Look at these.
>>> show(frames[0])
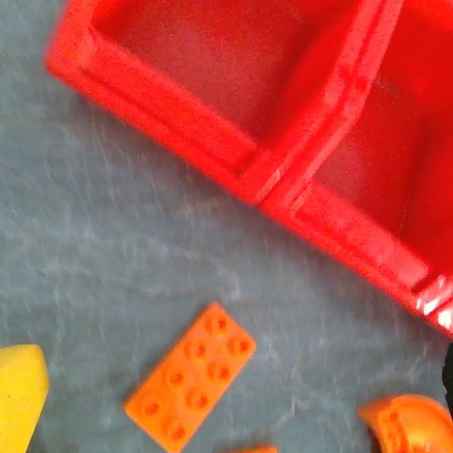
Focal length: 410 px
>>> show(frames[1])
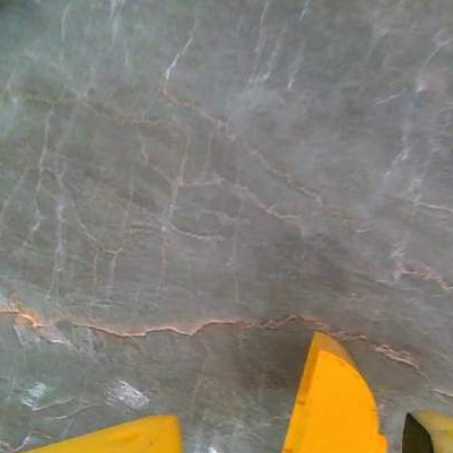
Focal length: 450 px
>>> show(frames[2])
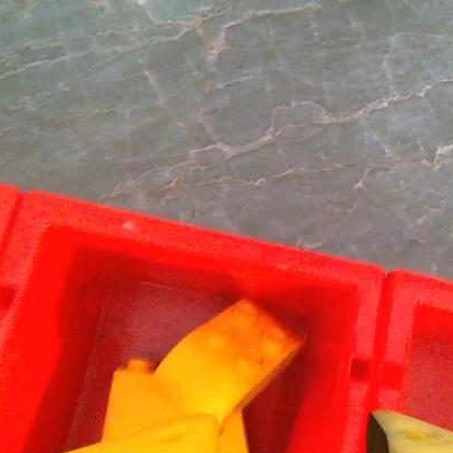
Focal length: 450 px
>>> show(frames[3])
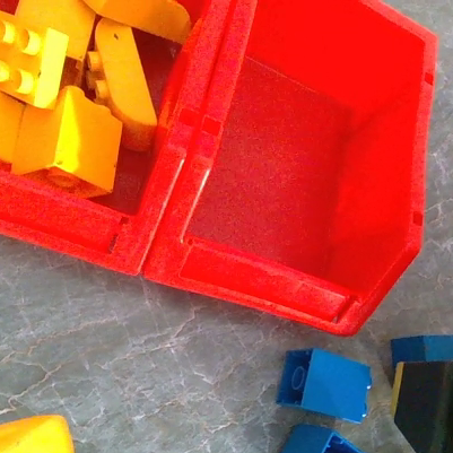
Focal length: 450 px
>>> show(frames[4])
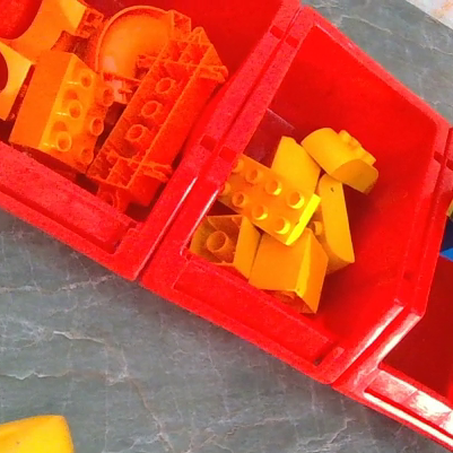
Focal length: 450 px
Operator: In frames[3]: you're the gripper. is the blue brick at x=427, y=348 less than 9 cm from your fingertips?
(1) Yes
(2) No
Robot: 2
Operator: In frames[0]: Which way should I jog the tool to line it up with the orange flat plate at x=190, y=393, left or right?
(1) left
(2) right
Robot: 1
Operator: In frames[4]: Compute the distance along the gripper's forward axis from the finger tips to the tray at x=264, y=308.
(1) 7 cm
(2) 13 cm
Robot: 2
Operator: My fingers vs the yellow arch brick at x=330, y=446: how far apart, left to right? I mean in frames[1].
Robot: Right: 1 cm
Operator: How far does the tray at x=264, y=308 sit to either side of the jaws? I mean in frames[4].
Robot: Left: 1 cm
